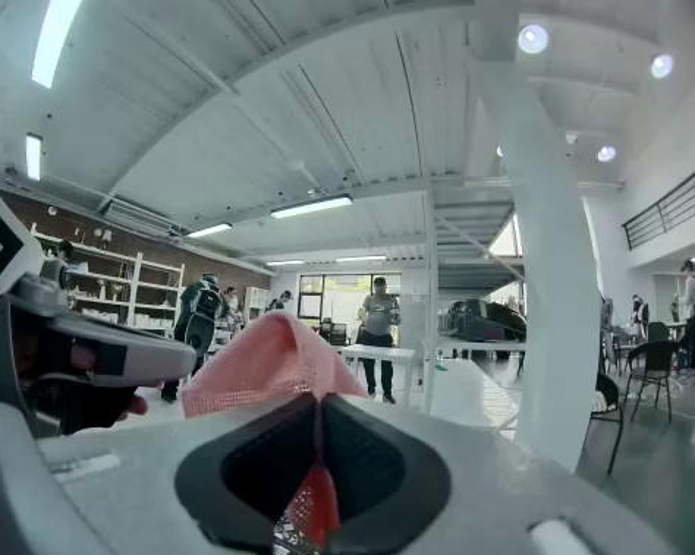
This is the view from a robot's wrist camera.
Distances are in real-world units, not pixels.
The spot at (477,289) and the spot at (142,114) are 3.6 metres apart.
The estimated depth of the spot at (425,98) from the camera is 1.6 metres.
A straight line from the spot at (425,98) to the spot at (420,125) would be 0.3 metres long.
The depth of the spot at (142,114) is 1.4 metres.
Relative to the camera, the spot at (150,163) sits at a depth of 2.0 metres.
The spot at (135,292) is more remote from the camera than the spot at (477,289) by 1.1 metres.
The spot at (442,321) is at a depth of 1.9 metres.
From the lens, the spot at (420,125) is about 1.9 metres away.
